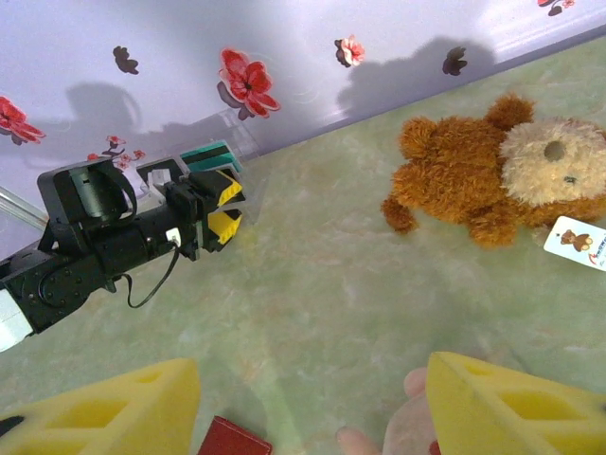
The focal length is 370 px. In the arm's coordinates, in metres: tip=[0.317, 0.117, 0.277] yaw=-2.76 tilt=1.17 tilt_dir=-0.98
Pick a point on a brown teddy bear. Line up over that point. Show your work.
Brown teddy bear: at (492, 180)
Spot straight below the gripper: below the picture
Offset right in the picture ~ 0.088 m
Offset up in the picture ~ 0.207 m
Picture right, in the arm's axes = (cos(yaw), sin(yaw)) = (cos(-2.76), sin(-2.76)) = (-0.928, -0.372)
Picture up, in the arm's axes = (-sin(yaw), cos(yaw)) = (0.372, -0.928)
Move = offset right * picture right + offset up * picture up = 0.088 * (-0.928, -0.372) + 0.207 * (0.372, -0.928) = (-0.005, -0.225) m
New position = tip + move = (0.317, 0.117) + (-0.005, -0.225) = (0.312, -0.108) m
Distance to move = sqrt((-0.005)**2 + (-0.225)**2) = 0.225 m
Lined up before the move (within 0.02 m)? 0.225 >= 0.02, so no
